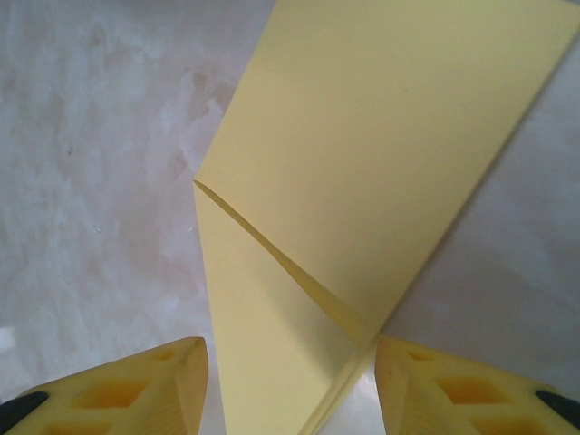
additional distance pixel (247, 108) beyond pixel (502, 132) (inches): 1.9
camera range to pixel (388, 223) (inches): 4.4
real distance pixel (274, 370) to pixel (320, 94) (inches): 4.0
pixel (274, 370) depth estimate (inches): 5.3
pixel (22, 122) camera depth (inches): 9.9
est. distance pixel (388, 223) to pixel (15, 251) (inches): 10.6
pixel (15, 251) camera distance (inches): 10.0
